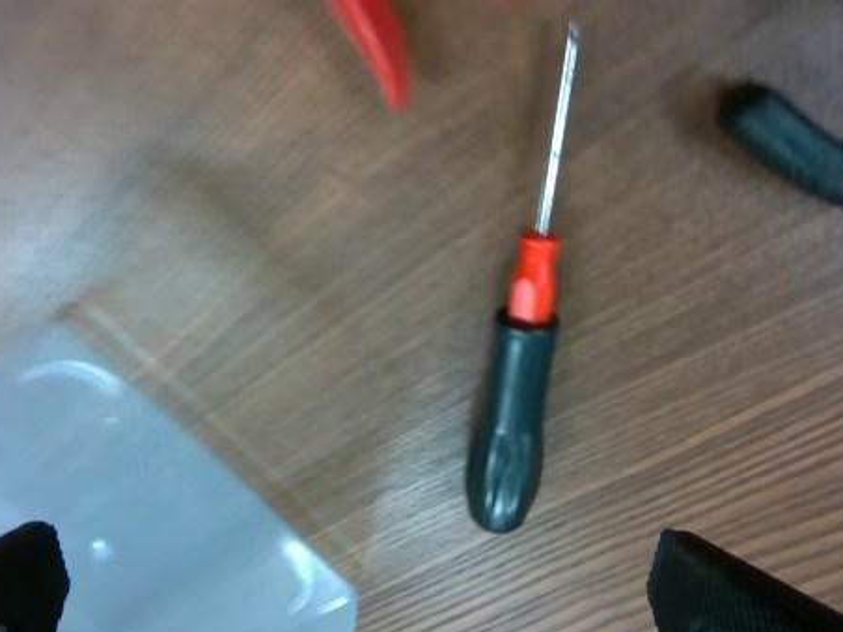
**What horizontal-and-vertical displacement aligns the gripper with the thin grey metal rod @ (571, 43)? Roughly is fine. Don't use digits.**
Right five centimetres, up seven centimetres.

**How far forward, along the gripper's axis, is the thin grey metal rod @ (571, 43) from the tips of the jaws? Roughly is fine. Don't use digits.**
Nine centimetres.

